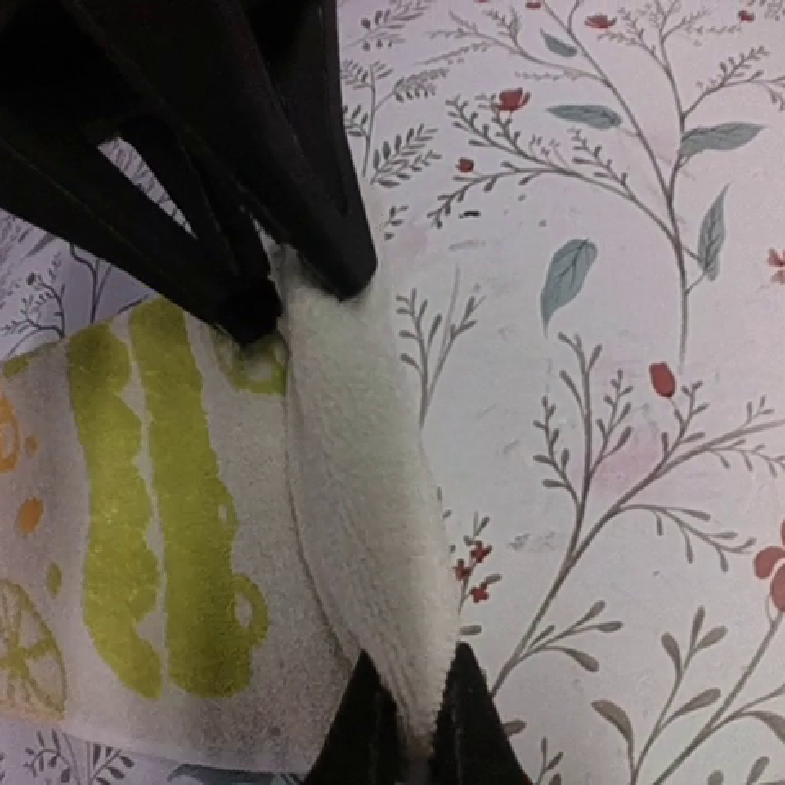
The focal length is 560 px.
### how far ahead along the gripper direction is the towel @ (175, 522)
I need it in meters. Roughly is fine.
0.04 meters

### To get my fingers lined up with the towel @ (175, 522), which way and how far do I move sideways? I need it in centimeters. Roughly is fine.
6 centimeters to the left

